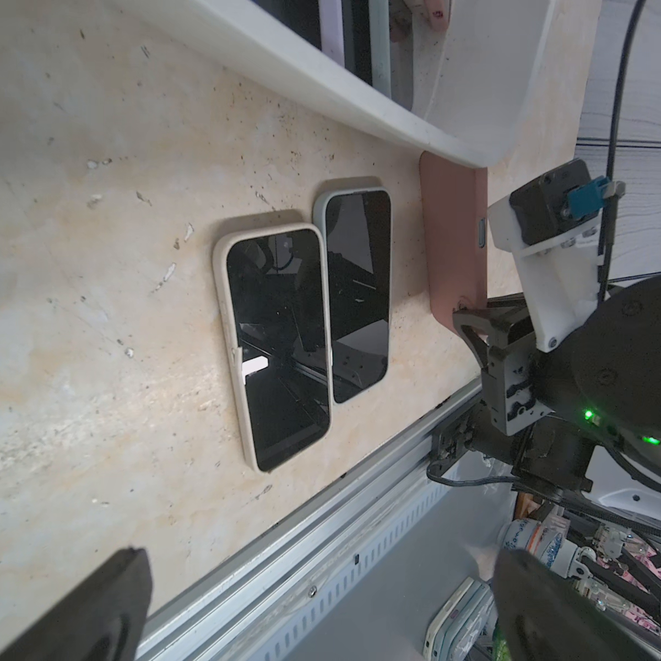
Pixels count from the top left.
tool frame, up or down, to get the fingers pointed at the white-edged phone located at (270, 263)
Up

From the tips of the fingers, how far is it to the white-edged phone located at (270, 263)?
About 0.156 meters

